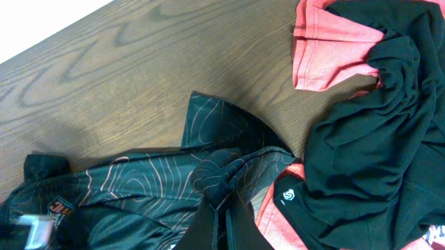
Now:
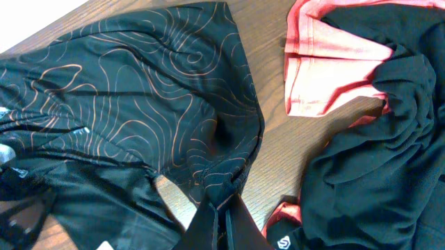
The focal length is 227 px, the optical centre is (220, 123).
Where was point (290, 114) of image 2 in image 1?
[297, 87]
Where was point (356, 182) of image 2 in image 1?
[352, 144]
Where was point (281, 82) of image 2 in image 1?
[290, 62]
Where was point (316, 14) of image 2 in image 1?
[320, 5]
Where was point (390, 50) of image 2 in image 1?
[382, 33]
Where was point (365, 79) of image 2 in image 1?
[361, 59]
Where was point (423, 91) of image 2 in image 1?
[408, 66]
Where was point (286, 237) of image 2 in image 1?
[291, 191]
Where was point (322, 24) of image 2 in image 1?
[326, 13]
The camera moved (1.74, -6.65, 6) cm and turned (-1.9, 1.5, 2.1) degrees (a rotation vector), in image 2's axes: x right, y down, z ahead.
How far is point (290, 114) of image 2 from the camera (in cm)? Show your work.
In image 1: (297, 87)
Lens distortion: small
Without the rotation = (297, 87) rotated by (1.9, -1.5, -2.1) degrees = (289, 77)
Shift in y = 77 - 114 = -37 px
Pixels from centre = 77 - 123 = -46 px
Depth = (focal length * move down - pixels from centre * move ahead) / shift = (227 * (-6.65) - (-46) * 6) / (-37) = (-1509.55 - (-276)) / (-37) = -1233.55 / (-37) = 33.3 cm
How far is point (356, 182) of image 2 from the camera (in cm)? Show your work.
In image 1: (352, 144)
Lens distortion: small
Without the rotation = (352, 144) rotated by (1.9, -1.5, -2.1) degrees = (344, 132)
Shift in y = 132 - 182 = -50 px
Pixels from centre = 132 - 123 = 9 px
Depth = (focal length * move down - pixels from centre * move ahead) / shift = (227 * (-6.65) - 9 * 6) / (-50) = (-1509.55 - 54) / (-50) = -1563.55 / (-50) = 31.3 cm
